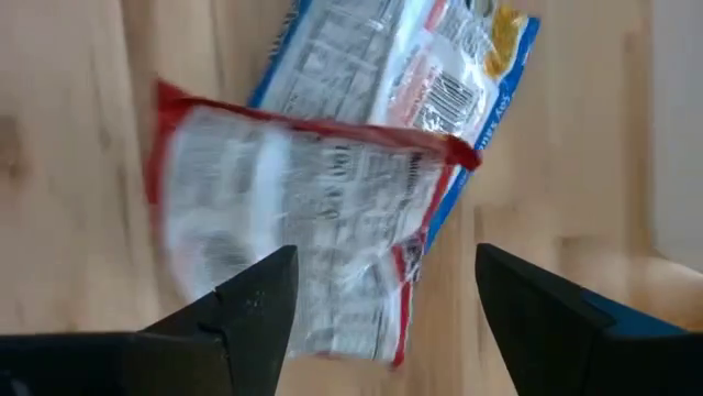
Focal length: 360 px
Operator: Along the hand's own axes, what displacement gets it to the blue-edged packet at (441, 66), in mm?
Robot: Right: 27 mm, up: 55 mm, forward: 76 mm
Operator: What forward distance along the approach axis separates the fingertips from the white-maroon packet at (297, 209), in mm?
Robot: About 42 mm
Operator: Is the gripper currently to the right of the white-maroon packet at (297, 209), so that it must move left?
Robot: Yep
